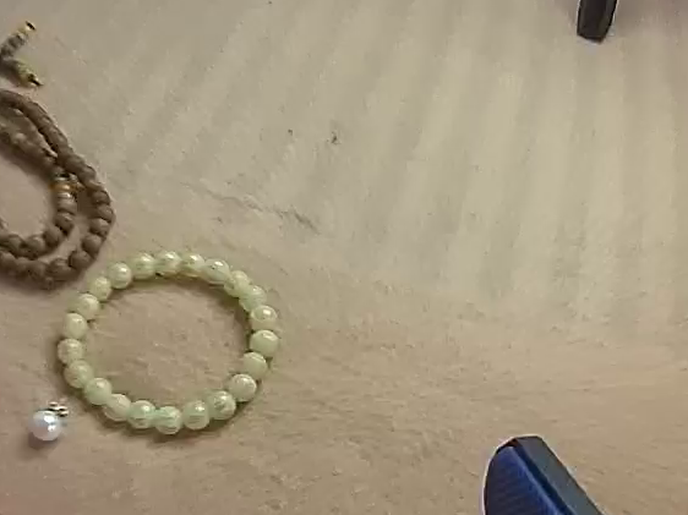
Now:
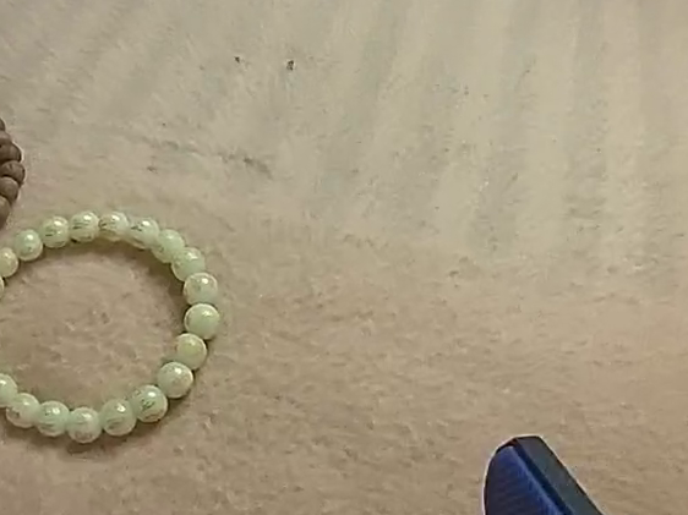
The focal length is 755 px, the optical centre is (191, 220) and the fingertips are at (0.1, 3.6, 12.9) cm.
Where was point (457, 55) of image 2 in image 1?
[472, 135]
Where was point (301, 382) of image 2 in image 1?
[339, 394]
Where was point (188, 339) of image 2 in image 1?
[253, 357]
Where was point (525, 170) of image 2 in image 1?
[522, 236]
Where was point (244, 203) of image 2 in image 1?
[294, 252]
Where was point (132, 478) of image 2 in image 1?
[207, 463]
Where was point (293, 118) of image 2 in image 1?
[335, 182]
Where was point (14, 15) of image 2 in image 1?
[91, 73]
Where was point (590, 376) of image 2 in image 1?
[565, 400]
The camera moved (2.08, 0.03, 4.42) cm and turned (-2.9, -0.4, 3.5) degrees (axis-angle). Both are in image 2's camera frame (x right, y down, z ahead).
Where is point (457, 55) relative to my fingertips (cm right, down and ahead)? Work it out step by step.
Same point in image 1: (472, 135)
Lens distortion: too large to triangulate
Estimated depth ≈ 20.8 cm
Right of the camera ≈ 7.8 cm
Down from the camera ≈ -4.8 cm
From the fingertips = (right, down, depth) - fingertips = (7.8, -4.8, 20.8) - (0.1, 3.6, 12.9) = (7.7, -8.4, 7.9) cm
Would closing now pinch that exact spot? no
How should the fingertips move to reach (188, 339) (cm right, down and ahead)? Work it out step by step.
Same point in image 1: (253, 357)
Lens distortion: small
With the camera's turn undone = (253, 357) rotated by (2.9, 0.4, -3.5) degrees = (265, 314)
Parallax in x = 265 - 188 = 77 px
Pixels from centre = 265 - 191 = 74 px
Depth = (focal length * move right - pixels from centre * move ahead) / parallax = (755 * 2.08 - 74 * 4.42) / 77 = (1570.4 - 327.08) / 77 = 1243.32 / 77 = 16.1 cm
Right of the camera = (x - centre x) * depth / focal length = (188 - 191) * 16.1 / 755 = -0.1 cm
Down from the camera = (y - centre y) * depth / focal length = (339 - 220) * 16.1 / 755 = 2.5 cm
From the fingertips = (right, down, depth) - fingertips = (-0.1, 2.5, 16.1) - (0.1, 3.6, 12.9) = (-0.2, -1.1, 3.2) cm
Would closing now pinch that exact spot? no
